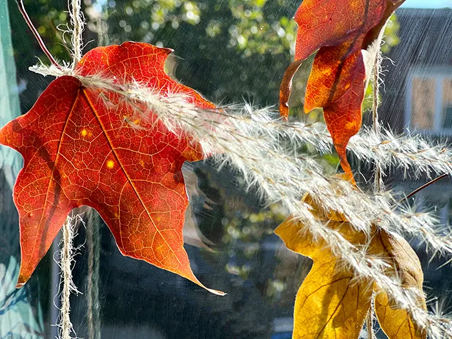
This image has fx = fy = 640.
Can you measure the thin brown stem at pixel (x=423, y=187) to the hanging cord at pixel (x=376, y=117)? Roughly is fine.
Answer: 4 centimetres
